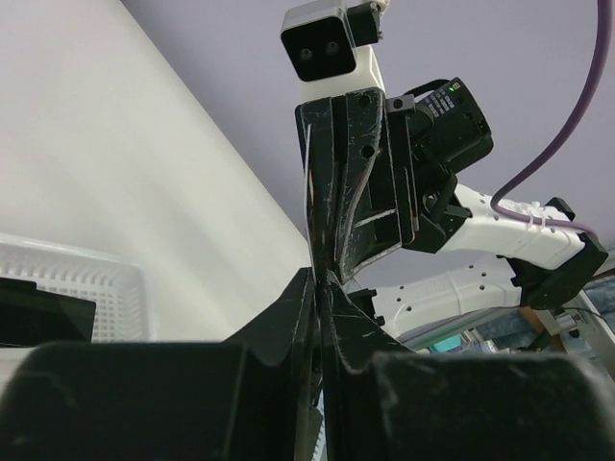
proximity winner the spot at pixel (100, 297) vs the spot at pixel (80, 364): the spot at pixel (80, 364)
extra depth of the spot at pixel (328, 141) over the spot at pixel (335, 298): 0.120 metres
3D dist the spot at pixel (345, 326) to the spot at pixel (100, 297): 0.389 metres
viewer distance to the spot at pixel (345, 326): 0.089 metres
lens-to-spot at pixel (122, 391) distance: 0.031 metres
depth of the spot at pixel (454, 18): 0.643 metres
